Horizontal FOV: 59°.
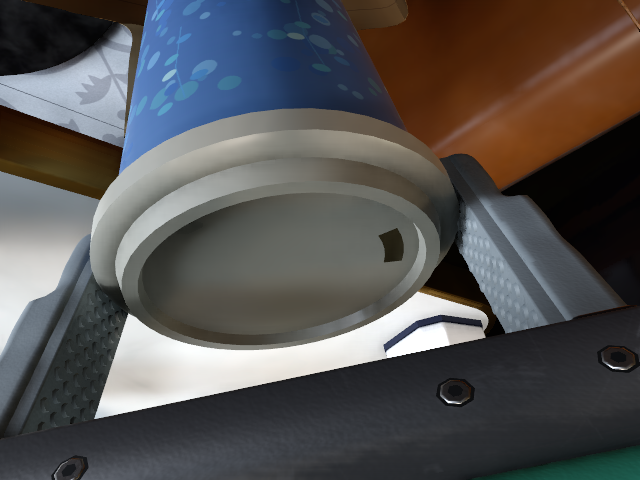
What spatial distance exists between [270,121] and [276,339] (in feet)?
0.270

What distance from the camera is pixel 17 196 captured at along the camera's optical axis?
0.681ft

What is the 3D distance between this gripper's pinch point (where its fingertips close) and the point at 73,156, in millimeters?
98

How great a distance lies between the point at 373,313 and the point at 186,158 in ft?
0.264

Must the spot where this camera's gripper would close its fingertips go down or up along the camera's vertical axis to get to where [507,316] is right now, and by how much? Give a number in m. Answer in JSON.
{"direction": "down", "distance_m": 0.021}

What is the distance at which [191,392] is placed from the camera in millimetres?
399

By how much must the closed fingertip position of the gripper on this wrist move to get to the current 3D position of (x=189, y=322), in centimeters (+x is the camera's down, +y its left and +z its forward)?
(2.8, 2.5, -0.8)

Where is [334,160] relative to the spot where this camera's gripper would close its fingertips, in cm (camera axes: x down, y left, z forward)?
(-1.1, -1.4, -5.1)

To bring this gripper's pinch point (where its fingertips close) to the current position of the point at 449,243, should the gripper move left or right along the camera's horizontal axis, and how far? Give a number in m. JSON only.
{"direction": "right", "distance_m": 0.046}

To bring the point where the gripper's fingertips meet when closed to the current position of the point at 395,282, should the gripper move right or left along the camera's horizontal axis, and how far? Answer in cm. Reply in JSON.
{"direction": "right", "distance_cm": 3.3}

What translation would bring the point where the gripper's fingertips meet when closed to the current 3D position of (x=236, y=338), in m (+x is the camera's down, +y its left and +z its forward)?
(0.034, 0.014, 0.003)

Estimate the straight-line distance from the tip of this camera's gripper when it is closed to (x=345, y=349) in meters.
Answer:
0.232

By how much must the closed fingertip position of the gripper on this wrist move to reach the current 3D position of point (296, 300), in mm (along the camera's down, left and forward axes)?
(22, -5, -7)

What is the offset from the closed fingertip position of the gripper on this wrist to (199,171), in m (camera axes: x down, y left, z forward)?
(-0.008, 0.012, -0.054)

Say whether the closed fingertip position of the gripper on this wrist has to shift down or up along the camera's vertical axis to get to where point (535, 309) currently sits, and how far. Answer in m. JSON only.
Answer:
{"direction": "down", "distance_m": 0.017}

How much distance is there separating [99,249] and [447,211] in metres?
0.082

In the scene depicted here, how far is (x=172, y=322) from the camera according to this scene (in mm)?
153

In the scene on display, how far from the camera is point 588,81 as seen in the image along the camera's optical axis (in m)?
0.280

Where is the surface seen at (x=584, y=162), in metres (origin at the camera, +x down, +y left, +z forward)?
(-0.053, -0.181, 0.385)

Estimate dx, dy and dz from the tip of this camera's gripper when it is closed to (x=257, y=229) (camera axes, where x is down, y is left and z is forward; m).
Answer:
(0.003, 0.003, -0.038)
